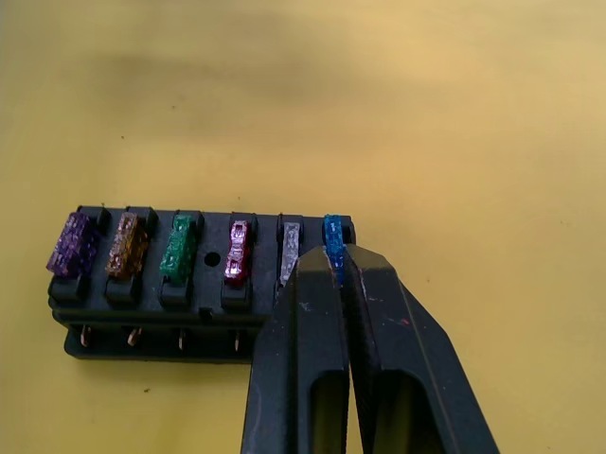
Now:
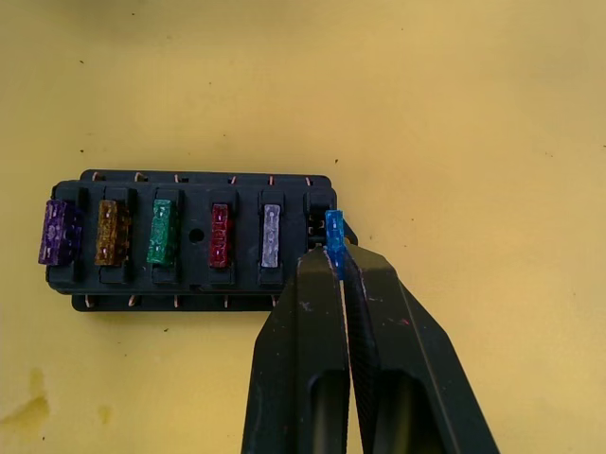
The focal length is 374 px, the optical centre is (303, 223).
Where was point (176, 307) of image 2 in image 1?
[180, 352]
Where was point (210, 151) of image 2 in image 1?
[232, 203]
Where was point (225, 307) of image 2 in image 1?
[235, 352]
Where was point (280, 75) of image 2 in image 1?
[300, 143]
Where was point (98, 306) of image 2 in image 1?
[94, 349]
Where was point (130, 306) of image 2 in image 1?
[129, 348]
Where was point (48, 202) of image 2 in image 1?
[71, 215]
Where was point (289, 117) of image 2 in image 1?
[308, 176]
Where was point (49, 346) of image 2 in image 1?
[24, 398]
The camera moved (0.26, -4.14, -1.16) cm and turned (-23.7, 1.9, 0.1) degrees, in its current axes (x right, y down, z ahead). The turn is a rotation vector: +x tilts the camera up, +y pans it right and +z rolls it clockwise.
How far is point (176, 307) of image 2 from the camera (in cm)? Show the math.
Same point in image 1: (180, 352)
Lens distortion: small
With the camera's turn undone = (180, 352) rotated by (23.7, -1.9, -0.1) degrees = (173, 193)
Shift in y = 193 - 307 = -114 px
Pixels from centre = 193 - 223 = -30 px
Depth = (focal length · move down - pixels from centre · move ahead) / shift = (374 · (-4.14) - (-30) · (-1.16)) / (-114) = (-1548.36 - 34.8) / (-114) = -1583.16 / (-114) = 13.9 cm
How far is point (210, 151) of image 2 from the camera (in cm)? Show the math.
Same point in image 1: (232, 203)
Lens distortion: small
With the camera's turn undone = (232, 203) rotated by (23.7, -1.9, -0.1) degrees = (209, 34)
Shift in y = 34 - 151 = -117 px
Pixels from centre = 34 - 223 = -189 px
Depth = (focal length · move down - pixels from centre · move ahead) / shift = (374 · (-4.14) - (-189) · (-1.16)) / (-117) = (-1548.36 - 219.24) / (-117) = -1767.6 / (-117) = 15.1 cm
